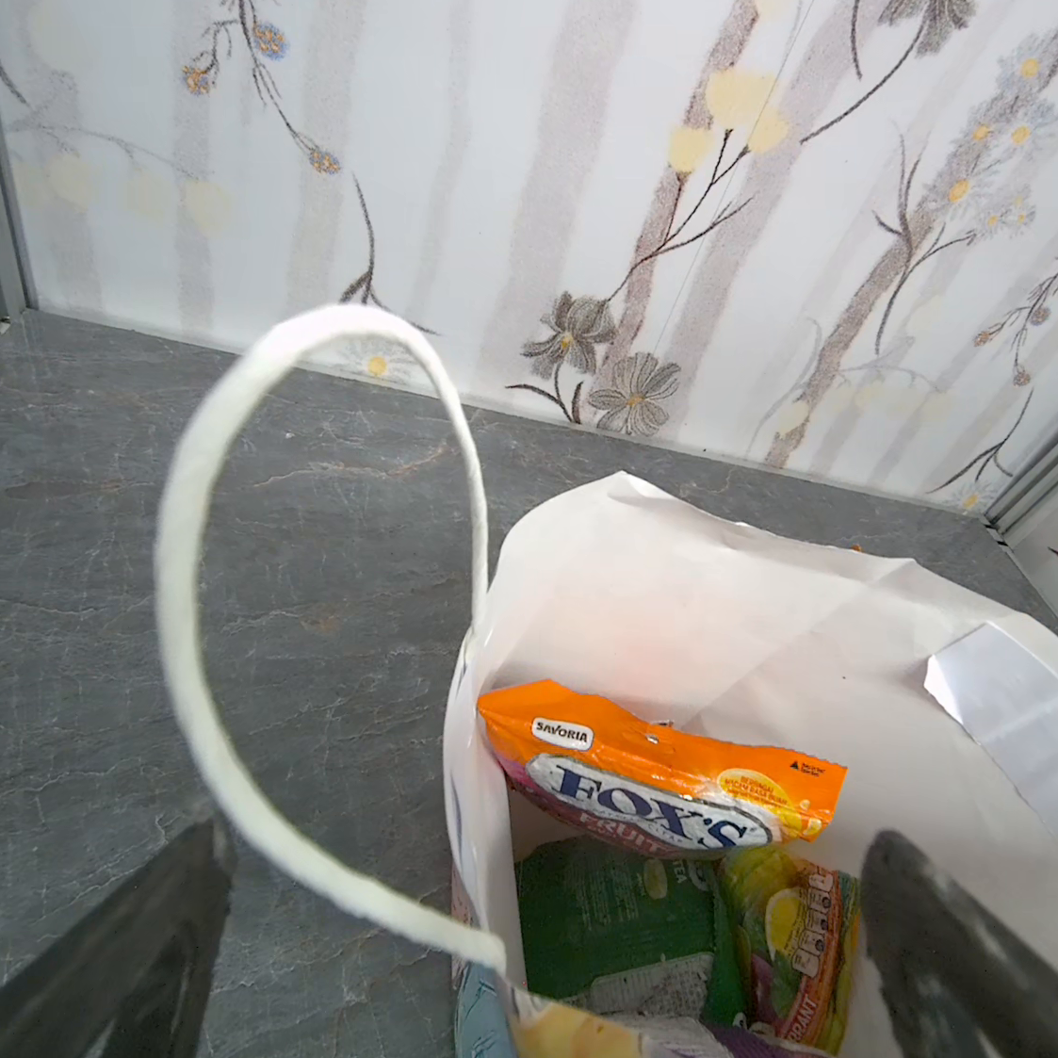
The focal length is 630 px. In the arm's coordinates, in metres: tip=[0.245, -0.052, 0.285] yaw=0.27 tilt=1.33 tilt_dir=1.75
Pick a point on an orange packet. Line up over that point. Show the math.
Orange packet: at (672, 793)
Going straight down, the gripper lands at: (488, 921)
Gap right in the picture ~ 0.069 m
Gap up in the picture ~ 0.049 m
Picture right, in the arm's axes = (cos(yaw), sin(yaw)) = (cos(0.27), sin(0.27)) = (0.964, 0.267)
Picture up, in the arm's axes = (-sin(yaw), cos(yaw)) = (-0.267, 0.964)
Move = gap right * picture right + gap up * picture up = 0.069 * (0.964, 0.267) + 0.049 * (-0.267, 0.964) = (0.053, 0.066) m
Target = tip + move = (0.245, -0.052) + (0.053, 0.066) = (0.298, 0.014) m
Distance to move = sqrt(0.053**2 + 0.066**2) = 0.085 m
Already lined up (within 0.02 m)? 0.085 >= 0.02, so no
